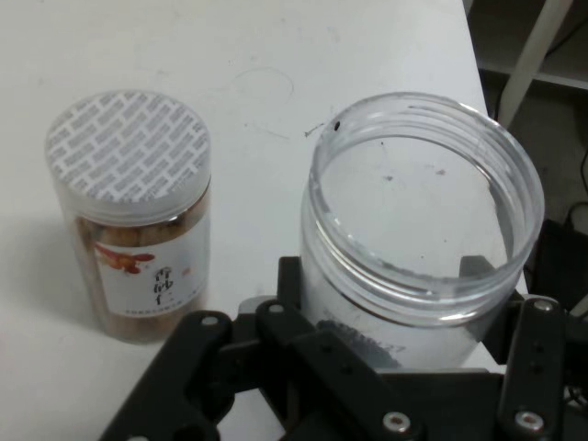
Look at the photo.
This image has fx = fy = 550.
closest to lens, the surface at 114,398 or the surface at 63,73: The surface at 114,398.
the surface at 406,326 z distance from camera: 15.4 cm.
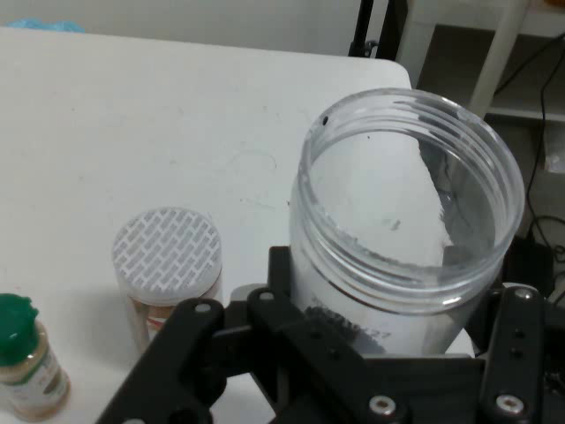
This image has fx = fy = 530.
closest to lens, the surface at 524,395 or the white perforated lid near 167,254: The surface at 524,395.
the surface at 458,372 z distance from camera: 11.5 cm.
